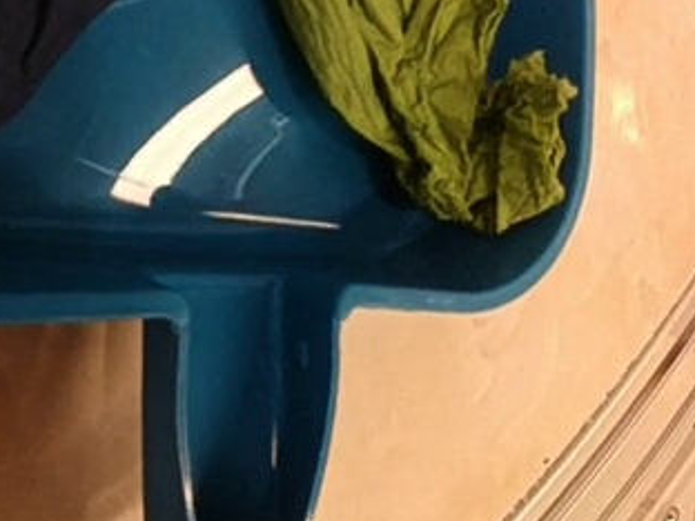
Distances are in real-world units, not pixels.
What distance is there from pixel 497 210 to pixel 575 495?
0.410 feet

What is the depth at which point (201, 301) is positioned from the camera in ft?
0.271

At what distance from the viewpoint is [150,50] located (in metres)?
0.090

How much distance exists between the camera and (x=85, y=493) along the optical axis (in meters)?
0.106

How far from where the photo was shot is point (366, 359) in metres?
0.135

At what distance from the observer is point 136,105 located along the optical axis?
0.091 metres

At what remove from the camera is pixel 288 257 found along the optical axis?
97 millimetres

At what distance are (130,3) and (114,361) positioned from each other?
1.88 inches

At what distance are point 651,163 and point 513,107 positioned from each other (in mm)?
93

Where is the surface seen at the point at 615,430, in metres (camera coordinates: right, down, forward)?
(0.075, 0.047, 0.207)

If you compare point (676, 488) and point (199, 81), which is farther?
point (676, 488)

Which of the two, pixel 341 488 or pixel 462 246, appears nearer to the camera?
pixel 462 246

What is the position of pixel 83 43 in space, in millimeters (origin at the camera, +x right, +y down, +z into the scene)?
(-30, -25, 84)

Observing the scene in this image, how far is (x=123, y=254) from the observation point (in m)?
0.085

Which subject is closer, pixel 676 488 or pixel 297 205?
pixel 297 205

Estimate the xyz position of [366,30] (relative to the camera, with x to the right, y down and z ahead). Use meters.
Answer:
(0.003, -0.029, 0.098)

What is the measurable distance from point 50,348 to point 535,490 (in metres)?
0.133

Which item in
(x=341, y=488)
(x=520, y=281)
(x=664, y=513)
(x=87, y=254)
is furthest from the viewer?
(x=664, y=513)

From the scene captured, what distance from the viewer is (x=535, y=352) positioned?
0.555ft

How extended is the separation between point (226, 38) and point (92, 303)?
42 mm

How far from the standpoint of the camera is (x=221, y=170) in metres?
0.100

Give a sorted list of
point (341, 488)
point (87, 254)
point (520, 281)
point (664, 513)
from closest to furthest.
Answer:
point (87, 254), point (520, 281), point (341, 488), point (664, 513)
